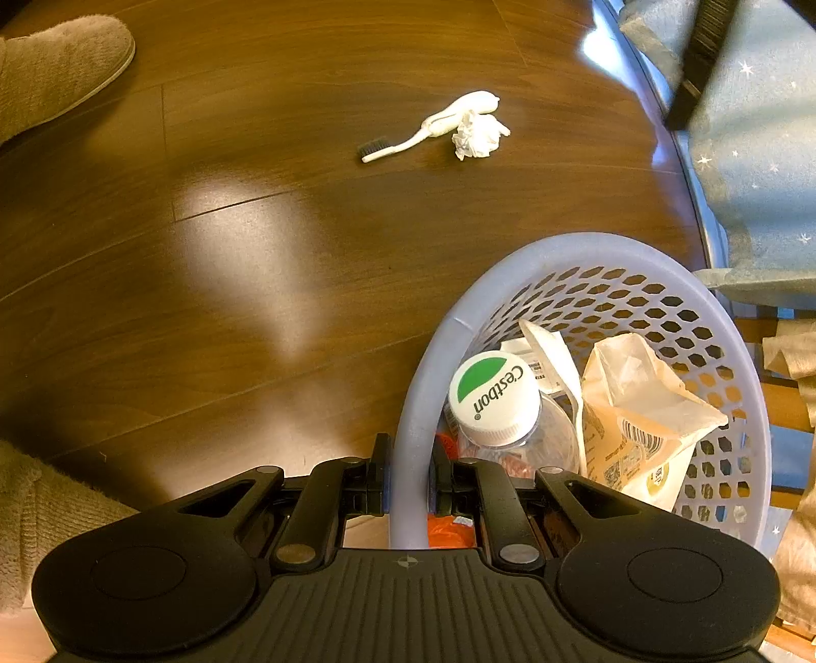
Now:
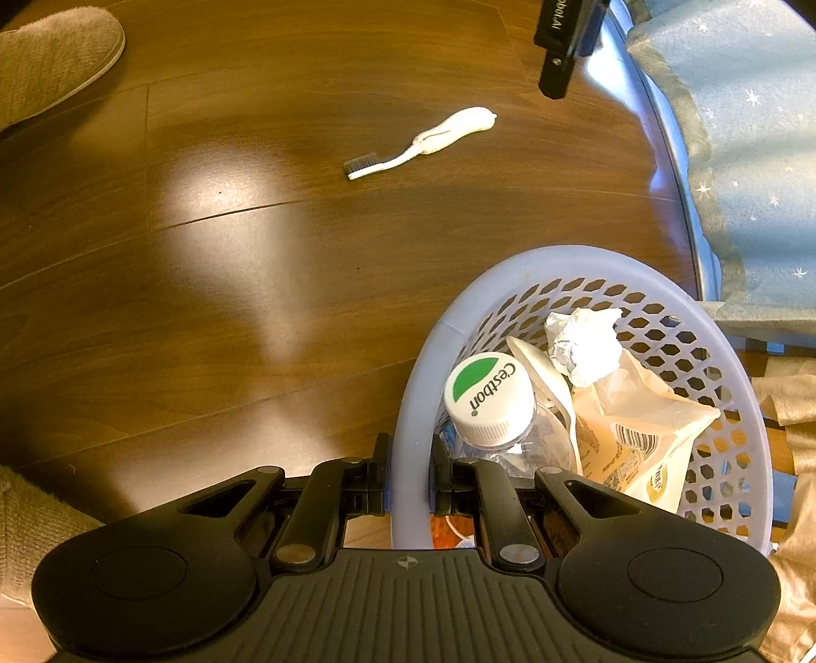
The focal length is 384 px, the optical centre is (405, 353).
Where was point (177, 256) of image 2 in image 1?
[202, 242]
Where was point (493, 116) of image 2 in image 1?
[497, 99]
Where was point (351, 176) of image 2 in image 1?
[364, 160]
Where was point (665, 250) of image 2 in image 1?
[671, 221]
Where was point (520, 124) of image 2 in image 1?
[523, 105]
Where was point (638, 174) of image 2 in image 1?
[640, 148]
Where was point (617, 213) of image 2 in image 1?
[622, 186]
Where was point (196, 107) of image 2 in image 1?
[211, 103]
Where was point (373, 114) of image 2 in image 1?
[382, 101]
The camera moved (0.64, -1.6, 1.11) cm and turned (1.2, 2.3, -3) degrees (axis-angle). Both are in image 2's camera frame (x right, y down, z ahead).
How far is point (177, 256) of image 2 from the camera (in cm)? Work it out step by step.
In image 1: (202, 242)
Lens distortion: too large to triangulate
Estimated depth ≈ 22.7 cm
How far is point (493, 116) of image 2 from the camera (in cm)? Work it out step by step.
In image 1: (497, 99)
Lens distortion: too large to triangulate
Estimated depth ≈ 32.0 cm
